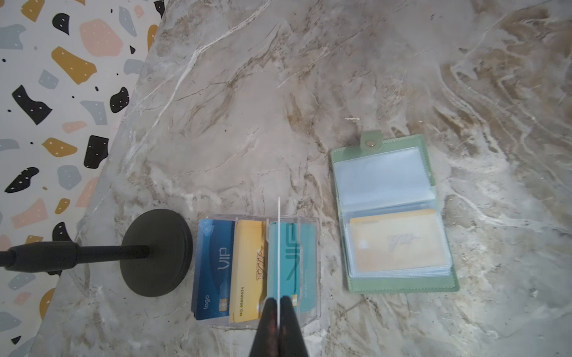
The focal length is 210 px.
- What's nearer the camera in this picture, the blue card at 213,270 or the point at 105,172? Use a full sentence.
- Between the blue card at 213,270 and the point at 105,172, the one that comes first in depth is the blue card at 213,270.
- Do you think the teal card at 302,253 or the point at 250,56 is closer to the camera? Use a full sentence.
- Measured from the camera, the closer of the teal card at 302,253 and the point at 250,56 is the teal card at 302,253.
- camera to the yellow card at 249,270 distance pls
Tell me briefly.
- The yellow card at 249,270 sits 21.2 centimeters from the camera.
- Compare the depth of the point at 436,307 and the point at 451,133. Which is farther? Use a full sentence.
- Of the two, the point at 436,307 and the point at 451,133, the farther is the point at 451,133.
